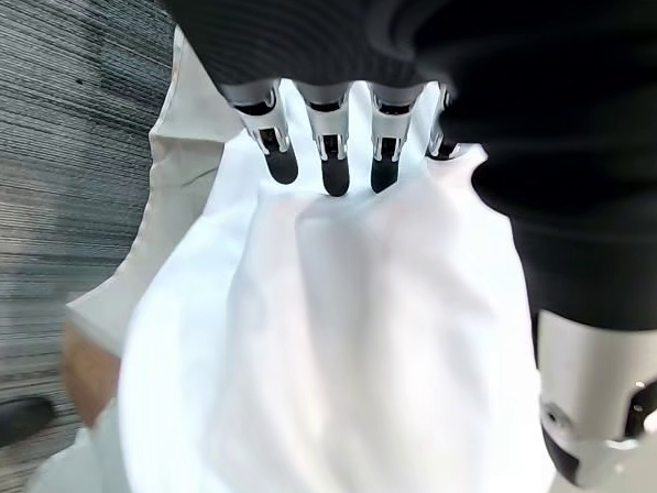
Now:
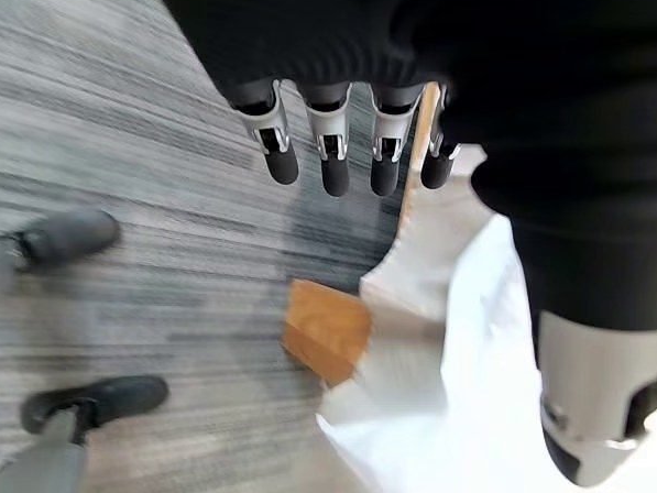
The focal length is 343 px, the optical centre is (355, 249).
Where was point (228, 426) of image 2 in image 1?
out of view
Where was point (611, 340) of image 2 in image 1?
on the gripper
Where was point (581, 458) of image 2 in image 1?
on the gripper
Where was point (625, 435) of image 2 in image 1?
on the gripper
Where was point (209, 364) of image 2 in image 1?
out of view
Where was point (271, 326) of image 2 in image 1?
[35, 359]
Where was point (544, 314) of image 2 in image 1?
on the gripper
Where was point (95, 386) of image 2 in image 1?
out of view
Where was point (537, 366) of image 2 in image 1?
on the gripper
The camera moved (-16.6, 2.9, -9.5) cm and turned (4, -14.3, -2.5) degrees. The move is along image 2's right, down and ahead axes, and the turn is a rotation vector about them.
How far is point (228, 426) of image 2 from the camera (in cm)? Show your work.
In image 1: out of view, so can't triangulate
Estimated depth: about 65.5 cm
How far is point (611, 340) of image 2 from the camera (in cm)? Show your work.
In image 1: it moves with the camera, so can't triangulate
Estimated depth: about 5.7 cm
